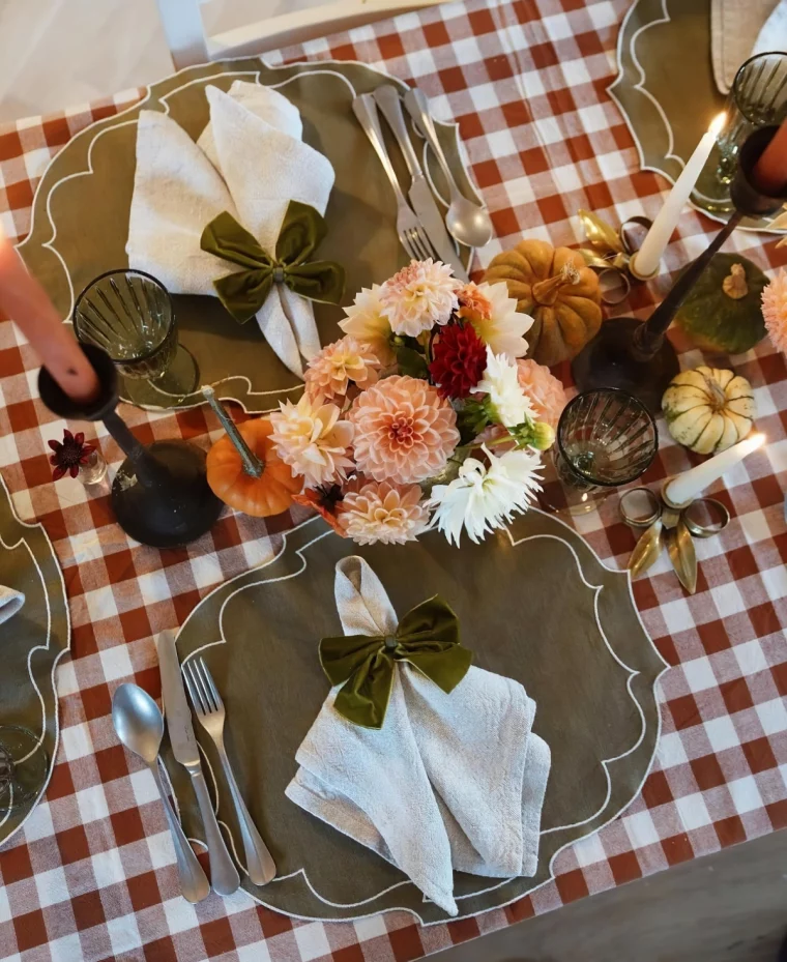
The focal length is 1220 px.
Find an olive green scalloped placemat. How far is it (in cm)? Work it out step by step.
Location: (507, 635)
Endpoints: (168, 759), (652, 647)
Apparent size = sqrt((652 - 168)**2 + (759 - 647)**2) = 497 px
Physical size ~ 43.0 cm
Depth = focal length * physical size / apparent size = 1220 * 43.0 / 497 = 105.6 cm
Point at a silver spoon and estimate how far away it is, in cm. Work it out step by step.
Location: (147, 744)
Endpoints: (124, 686), (199, 901)
Apparent size = sqrt((199 - 124)**2 + (901 - 686)**2) = 228 px
Physical size ~ 19.1 cm
Depth = focal length * physical size / apparent size = 1220 * 19.1 / 228 = 102.2 cm
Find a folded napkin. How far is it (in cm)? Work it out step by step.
Location: (426, 765)
Endpoints: (336, 576), (503, 877)
Apparent size = sqrt((503 - 336)**2 + (877 - 576)**2) = 344 px
Physical size ~ 28.5 cm
Depth = focal length * physical size / apparent size = 1220 * 28.5 / 344 = 101.1 cm
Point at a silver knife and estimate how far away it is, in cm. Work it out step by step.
Location: (192, 762)
Endpoints: (158, 636), (227, 893)
Apparent size = sqrt((227 - 158)**2 + (893 - 636)**2) = 266 px
Physical size ~ 22.2 cm
Depth = focal length * physical size / apparent size = 1220 * 22.2 / 266 = 101.8 cm
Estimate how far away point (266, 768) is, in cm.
103.0
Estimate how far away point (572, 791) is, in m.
1.031
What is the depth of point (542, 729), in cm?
104.2
